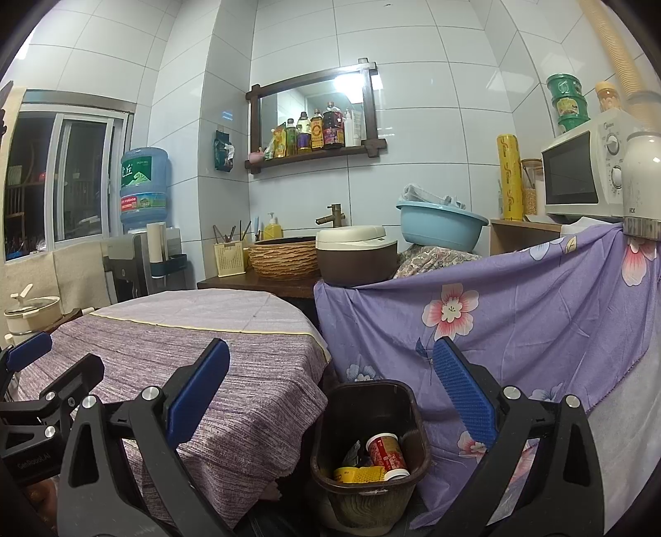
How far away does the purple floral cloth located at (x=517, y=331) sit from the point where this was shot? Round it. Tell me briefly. Depth: 43 cm.
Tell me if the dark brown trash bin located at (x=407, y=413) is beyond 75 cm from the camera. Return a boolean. False
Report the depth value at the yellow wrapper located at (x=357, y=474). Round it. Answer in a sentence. The camera is 44 cm from the yellow wrapper located at (x=357, y=474).
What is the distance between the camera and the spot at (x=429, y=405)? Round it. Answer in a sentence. It's roughly 59 cm from the lens.
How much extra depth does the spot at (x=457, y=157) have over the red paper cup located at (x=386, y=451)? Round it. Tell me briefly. By about 55 cm.
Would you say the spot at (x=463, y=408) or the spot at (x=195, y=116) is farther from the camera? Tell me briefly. The spot at (x=195, y=116), I'd say.
